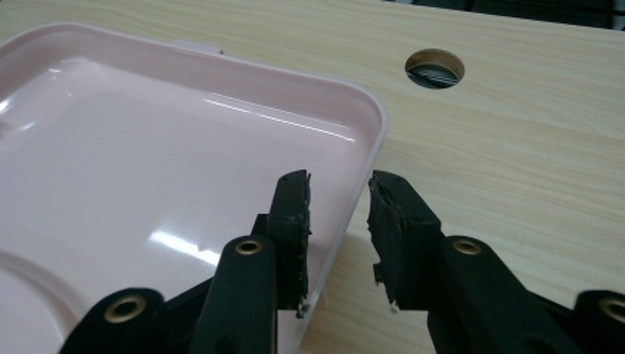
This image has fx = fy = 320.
(1) I'd like to know which is nearer the camera: the spot at pixel (232, 275) or the spot at pixel (348, 283).
Solution: spot at pixel (232, 275)
(2) is the spot at pixel (422, 95) nearer to camera compared to the spot at pixel (581, 216)
Reply YES or NO.
Solution: NO
(3) Find the distance between the spot at pixel (189, 179) and the camera. In millimeters, please. Leave out the unit.
Solution: 189
(4) Of the spot at pixel (93, 182) and the spot at pixel (363, 33), which lies nearer to the camera?
Solution: spot at pixel (93, 182)
